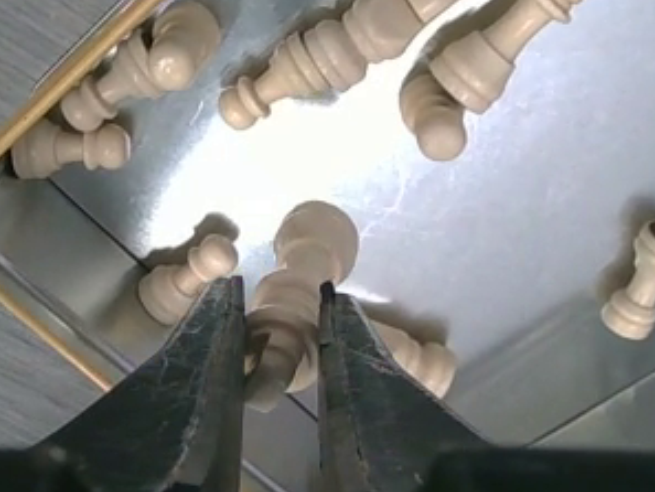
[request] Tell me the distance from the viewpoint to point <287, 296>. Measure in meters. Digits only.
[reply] 0.161
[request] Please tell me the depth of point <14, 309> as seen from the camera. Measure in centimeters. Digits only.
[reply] 18.8
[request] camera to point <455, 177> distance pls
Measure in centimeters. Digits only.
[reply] 23.1
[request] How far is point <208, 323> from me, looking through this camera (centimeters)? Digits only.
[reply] 12.0
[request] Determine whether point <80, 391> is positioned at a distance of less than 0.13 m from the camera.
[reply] no
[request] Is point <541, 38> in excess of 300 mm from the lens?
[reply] no
